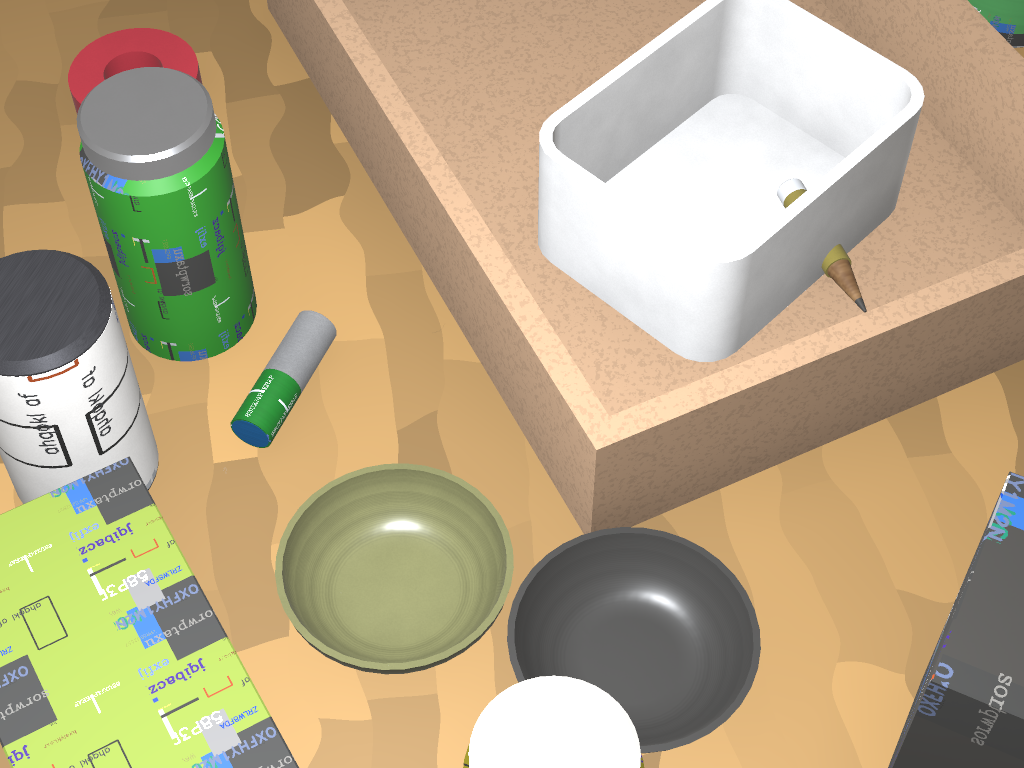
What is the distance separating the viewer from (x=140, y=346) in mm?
829

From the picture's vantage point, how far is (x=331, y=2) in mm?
866

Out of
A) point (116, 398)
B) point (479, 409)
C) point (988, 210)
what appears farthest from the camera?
point (988, 210)

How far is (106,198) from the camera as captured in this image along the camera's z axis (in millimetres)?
731

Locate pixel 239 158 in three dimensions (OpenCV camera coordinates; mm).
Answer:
(-145, -120, 904)

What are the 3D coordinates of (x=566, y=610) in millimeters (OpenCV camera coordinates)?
(24, 98, 732)

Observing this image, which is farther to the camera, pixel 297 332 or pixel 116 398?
pixel 297 332

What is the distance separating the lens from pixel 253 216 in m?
0.879

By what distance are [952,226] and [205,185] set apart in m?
0.384

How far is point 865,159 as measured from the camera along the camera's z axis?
80.1 cm

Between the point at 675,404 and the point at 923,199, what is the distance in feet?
0.804

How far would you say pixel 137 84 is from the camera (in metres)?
0.735

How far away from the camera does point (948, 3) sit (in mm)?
865

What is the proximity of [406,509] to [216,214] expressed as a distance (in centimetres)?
15.6

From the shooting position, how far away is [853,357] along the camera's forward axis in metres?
0.742

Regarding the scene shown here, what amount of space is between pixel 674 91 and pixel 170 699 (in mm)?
423

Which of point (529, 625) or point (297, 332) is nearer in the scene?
point (529, 625)

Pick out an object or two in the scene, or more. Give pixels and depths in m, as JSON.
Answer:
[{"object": "jar", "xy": [168, 211], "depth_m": 0.732}, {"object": "bowl", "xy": [394, 568], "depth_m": 0.749}]
